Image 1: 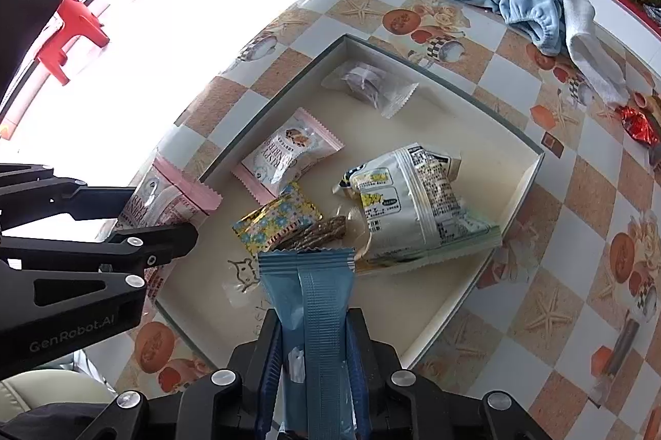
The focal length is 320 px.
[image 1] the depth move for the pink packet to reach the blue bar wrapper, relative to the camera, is closer
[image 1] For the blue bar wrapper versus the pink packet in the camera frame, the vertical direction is down.
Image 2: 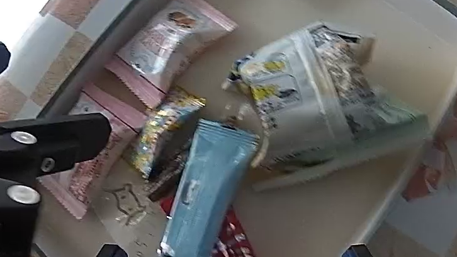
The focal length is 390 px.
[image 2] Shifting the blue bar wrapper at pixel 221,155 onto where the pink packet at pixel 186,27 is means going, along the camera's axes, 2 centimeters left, 8 centimeters up and 3 centimeters forward.
